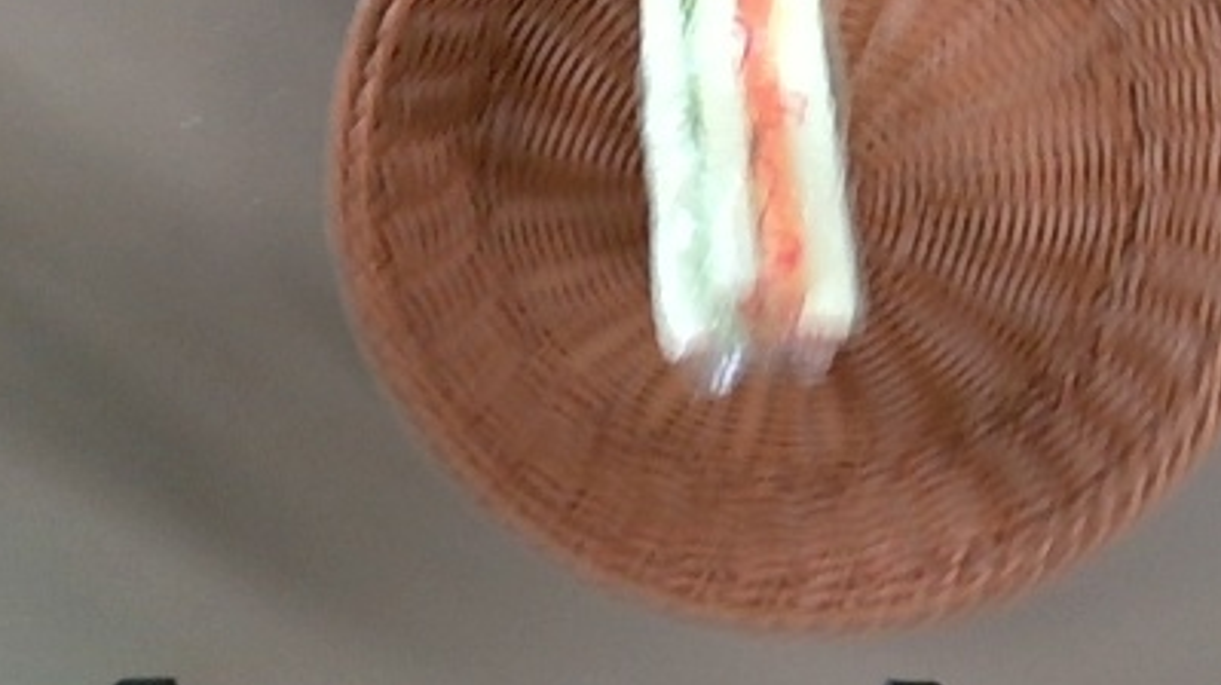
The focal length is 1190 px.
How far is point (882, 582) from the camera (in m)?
0.410
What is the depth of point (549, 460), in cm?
42.5
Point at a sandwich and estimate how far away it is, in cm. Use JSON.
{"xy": [745, 120], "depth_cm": 31.6}
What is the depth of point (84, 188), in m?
0.450
